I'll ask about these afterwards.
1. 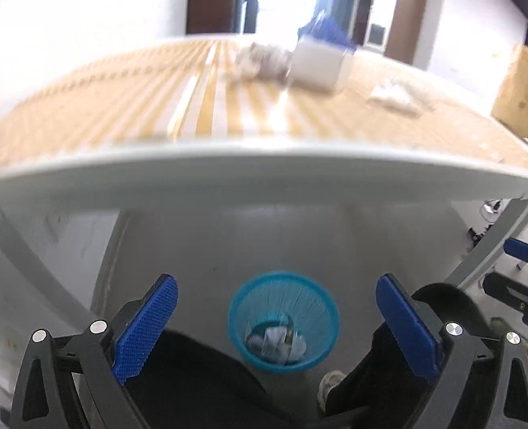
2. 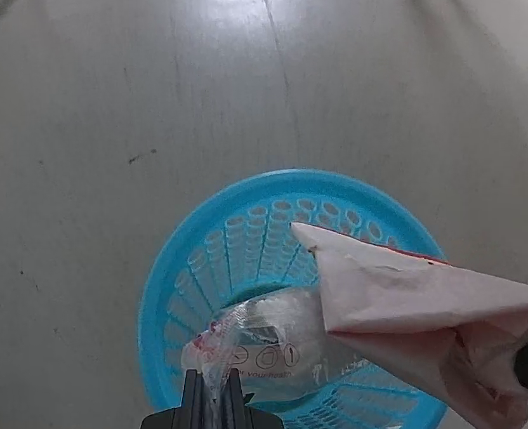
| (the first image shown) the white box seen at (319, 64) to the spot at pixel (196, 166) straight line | 19.8cm. |
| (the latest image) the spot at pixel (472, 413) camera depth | 12.1cm. |
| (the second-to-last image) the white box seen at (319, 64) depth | 23.8cm. |
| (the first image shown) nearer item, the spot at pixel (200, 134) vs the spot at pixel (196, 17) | The spot at pixel (200, 134). |
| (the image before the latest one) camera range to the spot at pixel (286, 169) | 15.3cm. |
